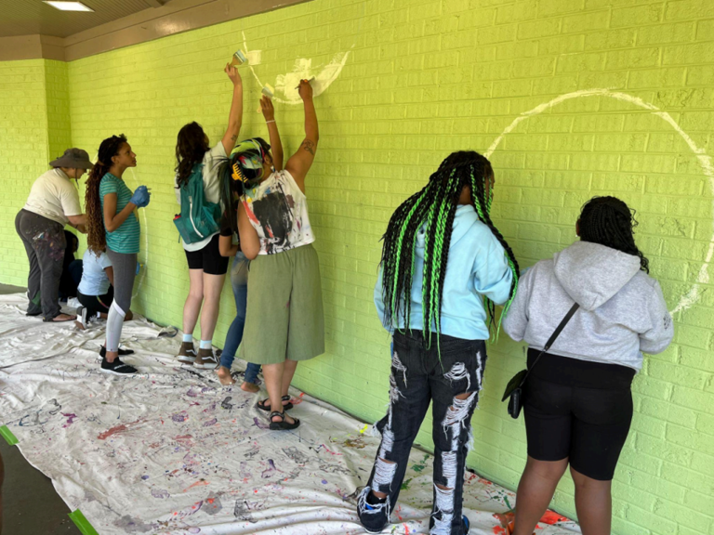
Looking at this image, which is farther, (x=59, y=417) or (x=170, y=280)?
(x=170, y=280)

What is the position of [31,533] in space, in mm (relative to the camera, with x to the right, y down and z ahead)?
(-1394, 1140, 2176)

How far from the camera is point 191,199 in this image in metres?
3.68

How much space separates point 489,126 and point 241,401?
234cm

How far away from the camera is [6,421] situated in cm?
308

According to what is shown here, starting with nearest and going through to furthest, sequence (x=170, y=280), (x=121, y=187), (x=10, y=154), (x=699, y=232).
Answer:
(x=699, y=232) < (x=121, y=187) < (x=170, y=280) < (x=10, y=154)

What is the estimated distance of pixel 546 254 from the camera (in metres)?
2.27

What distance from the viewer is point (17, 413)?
10.4 feet

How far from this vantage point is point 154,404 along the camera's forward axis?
11.0 ft

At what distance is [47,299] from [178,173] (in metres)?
2.30

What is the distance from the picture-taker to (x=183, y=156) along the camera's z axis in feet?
12.1

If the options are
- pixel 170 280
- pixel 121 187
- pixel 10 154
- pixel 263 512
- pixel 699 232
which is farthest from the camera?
pixel 10 154

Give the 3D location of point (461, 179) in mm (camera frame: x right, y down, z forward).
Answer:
(400, -336, 1946)

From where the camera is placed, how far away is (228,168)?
2.85 metres

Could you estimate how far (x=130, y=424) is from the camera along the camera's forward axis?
3104mm

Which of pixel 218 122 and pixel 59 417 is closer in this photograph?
pixel 59 417

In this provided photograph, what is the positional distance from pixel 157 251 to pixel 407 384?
3595 mm

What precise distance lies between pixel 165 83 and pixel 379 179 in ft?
8.73

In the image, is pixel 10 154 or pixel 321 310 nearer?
pixel 321 310

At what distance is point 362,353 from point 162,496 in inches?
53.0

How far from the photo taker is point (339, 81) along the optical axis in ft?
10.0

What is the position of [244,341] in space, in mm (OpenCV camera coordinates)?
(-663, 433, 2982)

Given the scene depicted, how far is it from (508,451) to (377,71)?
2.13m
